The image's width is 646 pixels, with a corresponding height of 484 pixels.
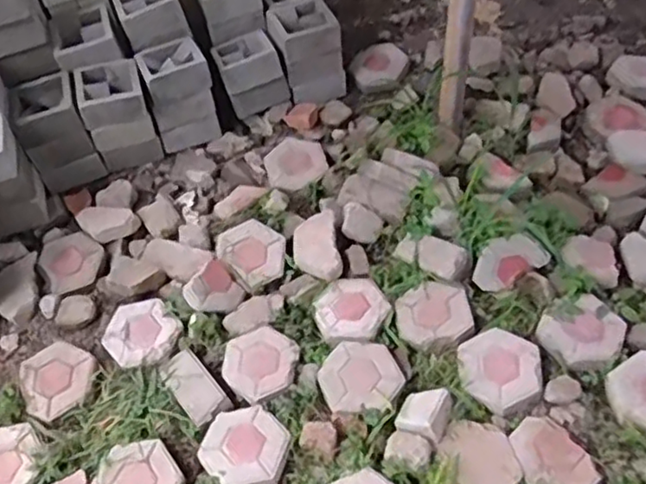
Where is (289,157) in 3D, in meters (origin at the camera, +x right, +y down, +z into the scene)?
(-0.108, -0.269, 2.058)

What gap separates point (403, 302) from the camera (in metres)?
1.764

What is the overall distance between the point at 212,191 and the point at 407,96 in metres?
0.681

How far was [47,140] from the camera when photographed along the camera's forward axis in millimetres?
1915

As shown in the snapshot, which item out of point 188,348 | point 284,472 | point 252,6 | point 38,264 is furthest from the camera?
point 252,6

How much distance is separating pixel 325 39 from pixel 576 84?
85.3cm

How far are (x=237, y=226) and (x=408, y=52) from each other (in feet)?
3.020

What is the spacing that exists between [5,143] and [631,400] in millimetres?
1744

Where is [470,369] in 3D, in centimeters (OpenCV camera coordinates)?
(36.8, 32.0, 164.6)

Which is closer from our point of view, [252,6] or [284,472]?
[284,472]

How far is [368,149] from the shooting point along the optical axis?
6.754ft

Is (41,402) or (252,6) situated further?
(252,6)

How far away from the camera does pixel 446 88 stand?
2090mm

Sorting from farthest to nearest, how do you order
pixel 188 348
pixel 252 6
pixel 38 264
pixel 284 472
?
pixel 252 6, pixel 38 264, pixel 188 348, pixel 284 472

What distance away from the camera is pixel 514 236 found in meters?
1.770

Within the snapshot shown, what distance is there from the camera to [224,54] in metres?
2.093

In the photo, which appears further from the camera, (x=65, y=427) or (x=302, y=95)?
(x=302, y=95)

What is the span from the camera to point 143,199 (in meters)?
2.035

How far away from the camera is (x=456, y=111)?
211.3 centimetres

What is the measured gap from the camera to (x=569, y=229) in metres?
1.793

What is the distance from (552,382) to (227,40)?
1.421m

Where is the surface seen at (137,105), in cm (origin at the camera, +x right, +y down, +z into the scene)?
(-56.8, -41.8, 195.7)

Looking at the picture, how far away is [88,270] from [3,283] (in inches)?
10.36
